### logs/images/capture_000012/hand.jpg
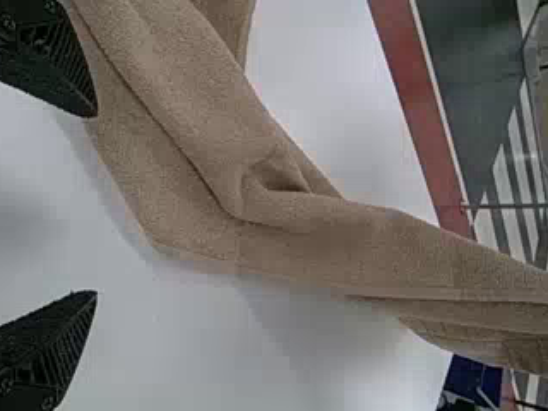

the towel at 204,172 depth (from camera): 26.8 cm.
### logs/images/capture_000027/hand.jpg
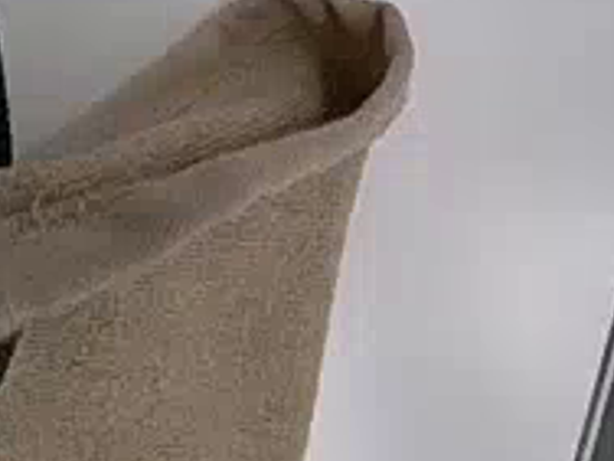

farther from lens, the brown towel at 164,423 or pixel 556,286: Pixel 556,286.
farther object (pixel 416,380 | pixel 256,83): Pixel 416,380.
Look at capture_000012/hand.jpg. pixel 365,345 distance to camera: 45.7 cm.
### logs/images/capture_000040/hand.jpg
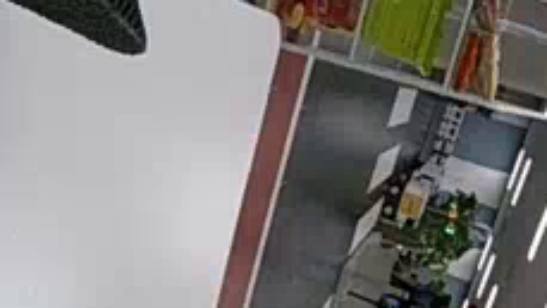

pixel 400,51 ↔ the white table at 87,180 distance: 121.9 cm.
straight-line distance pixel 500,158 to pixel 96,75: 1290.5 cm.
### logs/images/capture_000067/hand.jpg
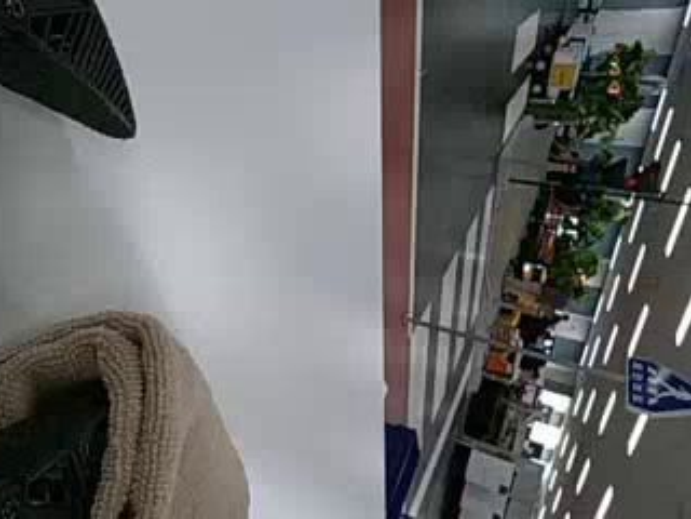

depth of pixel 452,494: 818.2 cm.
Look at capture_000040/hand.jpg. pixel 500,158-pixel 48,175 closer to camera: Pixel 48,175.
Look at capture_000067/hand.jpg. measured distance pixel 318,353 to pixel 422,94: 292.2 cm.
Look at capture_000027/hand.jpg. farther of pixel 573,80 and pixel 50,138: Pixel 573,80.
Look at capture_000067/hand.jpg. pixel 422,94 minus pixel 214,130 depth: 280.8 cm.
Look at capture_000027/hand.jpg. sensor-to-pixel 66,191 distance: 16.1 cm.
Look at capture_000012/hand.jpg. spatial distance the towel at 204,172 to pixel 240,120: 4.6 cm.
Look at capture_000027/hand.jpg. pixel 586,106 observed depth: 38.7 cm.
